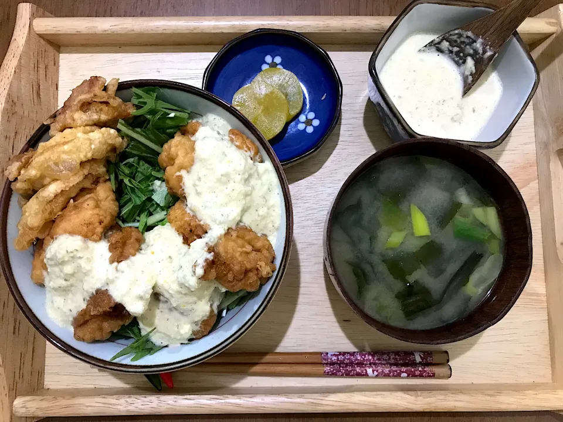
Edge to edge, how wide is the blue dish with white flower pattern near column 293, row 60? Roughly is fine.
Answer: Something like 9 cm.
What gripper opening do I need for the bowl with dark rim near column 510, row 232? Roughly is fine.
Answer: 12 cm wide.
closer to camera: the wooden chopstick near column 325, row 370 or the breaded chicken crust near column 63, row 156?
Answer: The breaded chicken crust is closest.
